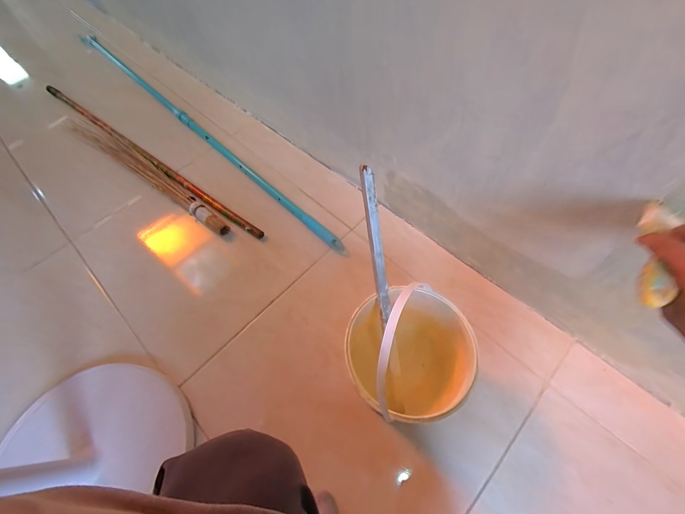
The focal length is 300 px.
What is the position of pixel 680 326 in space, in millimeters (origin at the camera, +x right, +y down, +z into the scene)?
(285, 59, 255)

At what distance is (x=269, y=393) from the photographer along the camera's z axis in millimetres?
586

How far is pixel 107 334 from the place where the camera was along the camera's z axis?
0.637 m

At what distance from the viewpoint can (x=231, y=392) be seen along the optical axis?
1.919 ft

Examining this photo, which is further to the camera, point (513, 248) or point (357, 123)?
point (357, 123)

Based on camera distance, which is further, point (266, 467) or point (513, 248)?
point (513, 248)

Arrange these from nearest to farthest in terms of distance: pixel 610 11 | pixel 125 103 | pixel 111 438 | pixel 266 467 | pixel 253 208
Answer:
pixel 266 467
pixel 610 11
pixel 111 438
pixel 253 208
pixel 125 103

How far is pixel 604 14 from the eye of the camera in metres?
0.276

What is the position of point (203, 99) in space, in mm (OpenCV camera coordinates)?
(-458, -520, 997)

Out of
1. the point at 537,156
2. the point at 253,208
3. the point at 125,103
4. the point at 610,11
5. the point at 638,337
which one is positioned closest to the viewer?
the point at 610,11

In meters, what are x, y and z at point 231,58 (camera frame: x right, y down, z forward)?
(-0.315, -0.563, 0.858)

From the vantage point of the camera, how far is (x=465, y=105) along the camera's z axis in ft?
1.408

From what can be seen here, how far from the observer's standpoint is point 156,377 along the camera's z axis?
587 millimetres

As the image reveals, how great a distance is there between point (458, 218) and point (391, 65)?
30.5cm

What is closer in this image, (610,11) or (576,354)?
(610,11)

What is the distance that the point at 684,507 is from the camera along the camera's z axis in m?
0.463

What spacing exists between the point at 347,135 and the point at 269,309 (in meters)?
0.425

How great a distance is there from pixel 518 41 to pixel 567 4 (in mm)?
51

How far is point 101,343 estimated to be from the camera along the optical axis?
631 mm

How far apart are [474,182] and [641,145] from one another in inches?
8.47

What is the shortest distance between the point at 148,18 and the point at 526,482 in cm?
175.2

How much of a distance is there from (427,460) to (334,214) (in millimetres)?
540

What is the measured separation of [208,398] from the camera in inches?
22.96
